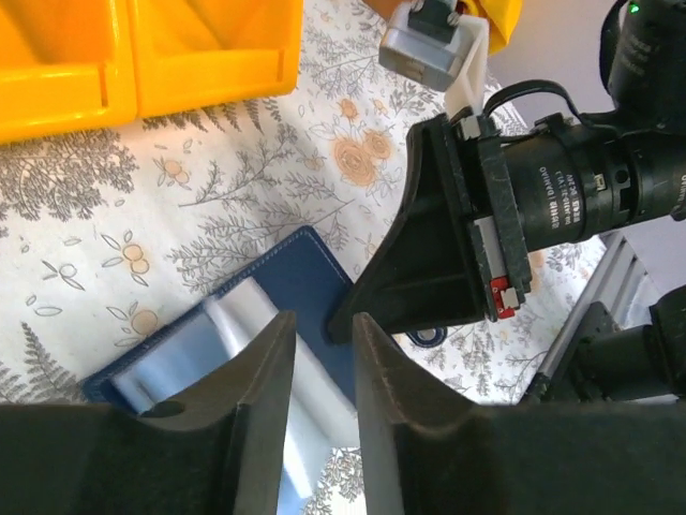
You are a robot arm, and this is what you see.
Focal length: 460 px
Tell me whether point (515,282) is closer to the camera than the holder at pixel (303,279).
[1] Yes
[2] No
1

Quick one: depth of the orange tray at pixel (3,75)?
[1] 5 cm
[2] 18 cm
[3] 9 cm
2

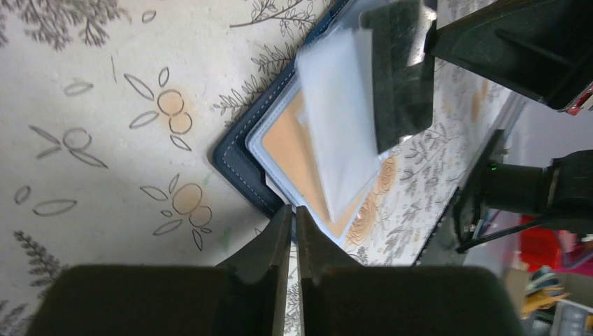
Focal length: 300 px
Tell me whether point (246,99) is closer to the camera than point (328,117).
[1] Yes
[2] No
1

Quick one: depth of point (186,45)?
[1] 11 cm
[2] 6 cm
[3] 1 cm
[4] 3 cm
1

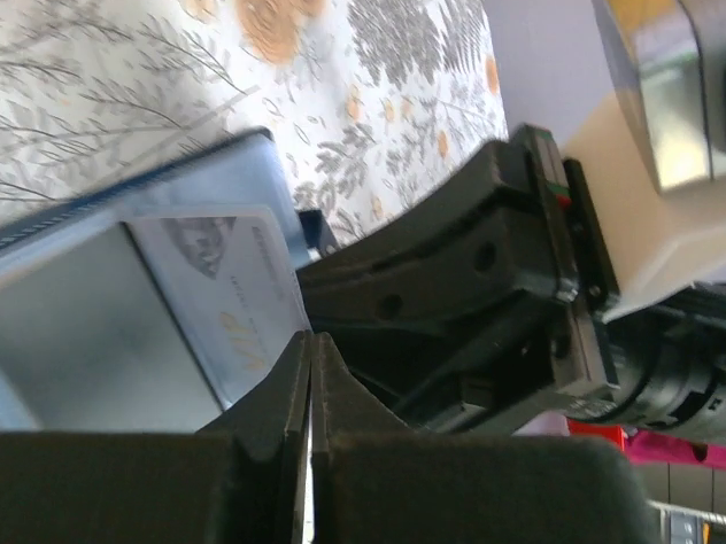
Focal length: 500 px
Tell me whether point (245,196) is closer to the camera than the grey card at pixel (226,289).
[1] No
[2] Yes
1

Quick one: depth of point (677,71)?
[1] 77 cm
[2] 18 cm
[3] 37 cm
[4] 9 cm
4

